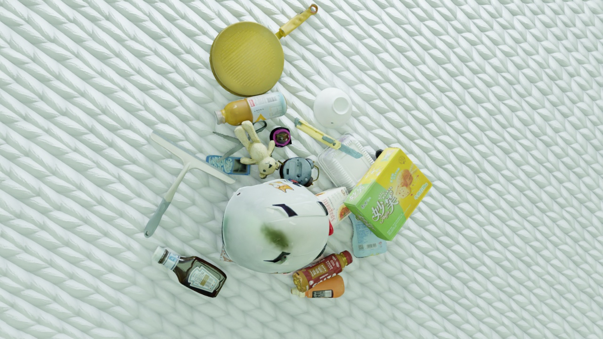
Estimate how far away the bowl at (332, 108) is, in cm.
121.6
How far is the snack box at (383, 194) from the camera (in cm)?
118.3
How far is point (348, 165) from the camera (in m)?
1.196
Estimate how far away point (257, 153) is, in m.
1.090
